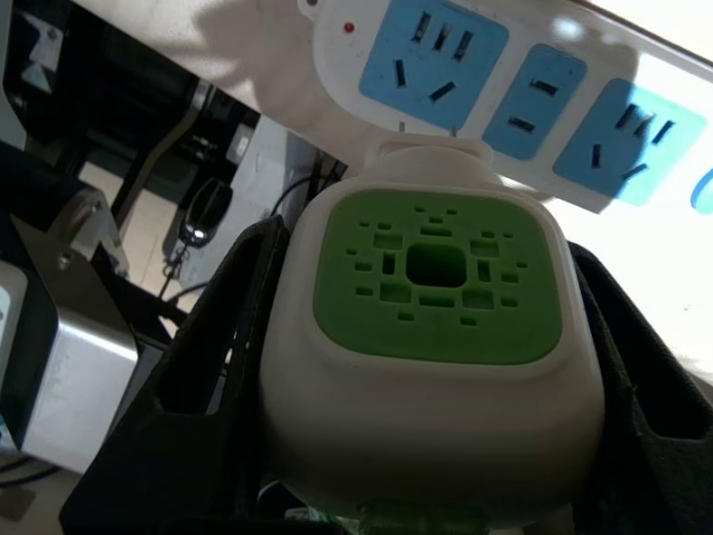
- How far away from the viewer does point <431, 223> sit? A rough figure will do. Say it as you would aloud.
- Four inches
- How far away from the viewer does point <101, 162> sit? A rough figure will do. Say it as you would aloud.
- Thirty-two inches
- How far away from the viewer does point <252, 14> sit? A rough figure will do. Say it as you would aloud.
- Eight inches
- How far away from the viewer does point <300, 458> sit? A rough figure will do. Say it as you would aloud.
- Three inches
